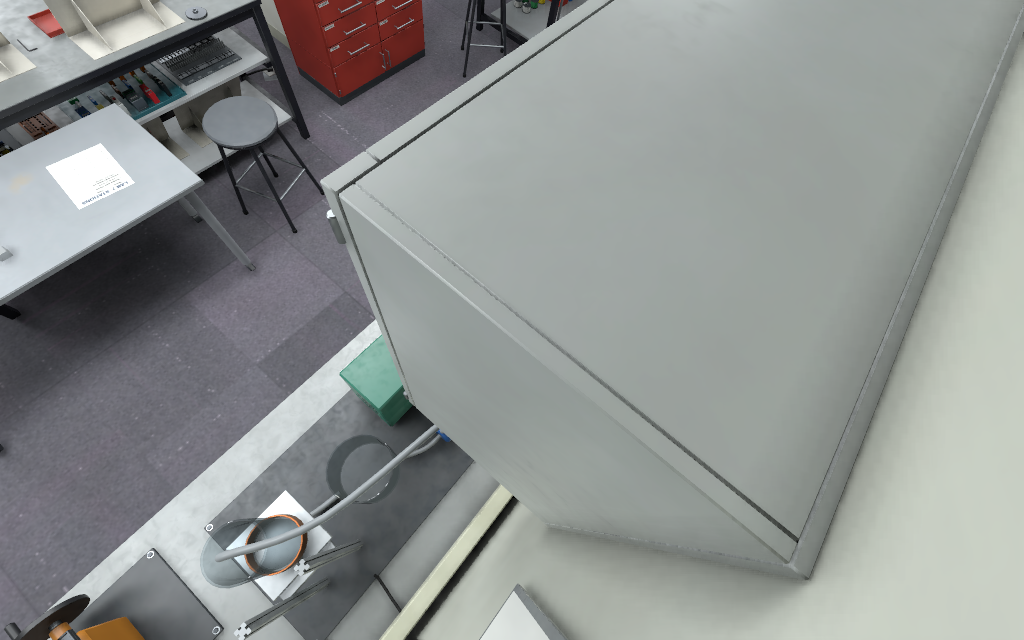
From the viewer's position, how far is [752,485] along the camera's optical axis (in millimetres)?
199

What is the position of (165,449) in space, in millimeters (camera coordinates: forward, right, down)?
(2031, -1673, 625)

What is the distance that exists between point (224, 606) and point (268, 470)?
34.6 centimetres

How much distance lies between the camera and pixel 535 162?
0.26 meters

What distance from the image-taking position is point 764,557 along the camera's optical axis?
0.653 ft

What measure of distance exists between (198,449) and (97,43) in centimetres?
188.4

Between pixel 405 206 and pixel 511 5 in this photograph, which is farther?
pixel 511 5

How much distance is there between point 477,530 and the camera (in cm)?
119.2

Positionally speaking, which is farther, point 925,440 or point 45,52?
point 45,52

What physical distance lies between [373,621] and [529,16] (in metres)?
4.14

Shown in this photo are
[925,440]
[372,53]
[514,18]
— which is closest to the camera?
[925,440]

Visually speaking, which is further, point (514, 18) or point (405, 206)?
point (514, 18)

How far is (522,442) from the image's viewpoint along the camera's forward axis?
0.37 metres

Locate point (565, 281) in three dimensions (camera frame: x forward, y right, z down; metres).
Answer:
(0.232, 0.029, -0.021)

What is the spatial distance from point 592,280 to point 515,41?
392.6cm

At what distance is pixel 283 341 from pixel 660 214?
8.089 ft

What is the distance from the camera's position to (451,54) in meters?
3.44

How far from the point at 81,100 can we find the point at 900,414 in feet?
10.59

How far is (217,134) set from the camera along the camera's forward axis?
6.674 ft

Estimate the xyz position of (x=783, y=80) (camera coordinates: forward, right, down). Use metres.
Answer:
(0.333, 0.215, -0.190)

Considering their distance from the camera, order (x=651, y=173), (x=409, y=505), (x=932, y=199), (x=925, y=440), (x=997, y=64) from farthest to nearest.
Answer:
(x=409, y=505)
(x=997, y=64)
(x=932, y=199)
(x=651, y=173)
(x=925, y=440)

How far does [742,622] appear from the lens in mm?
202

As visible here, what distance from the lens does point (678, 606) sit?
253 millimetres
